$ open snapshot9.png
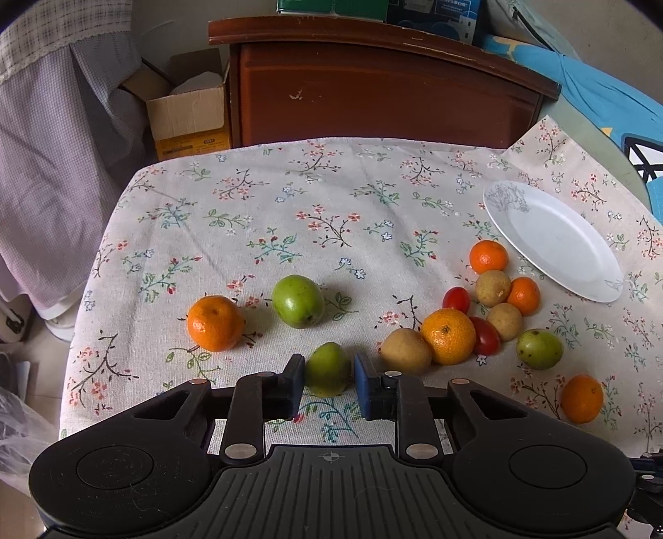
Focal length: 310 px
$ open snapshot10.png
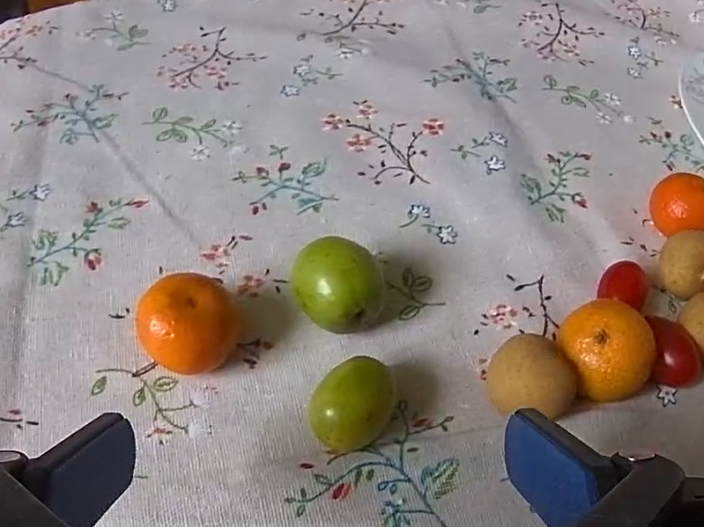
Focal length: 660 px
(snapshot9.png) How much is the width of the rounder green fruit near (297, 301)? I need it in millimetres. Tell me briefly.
About 29 mm.

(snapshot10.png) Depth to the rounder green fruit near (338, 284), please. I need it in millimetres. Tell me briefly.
About 210 mm.

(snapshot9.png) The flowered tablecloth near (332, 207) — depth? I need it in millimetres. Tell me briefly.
About 278 mm from the camera.

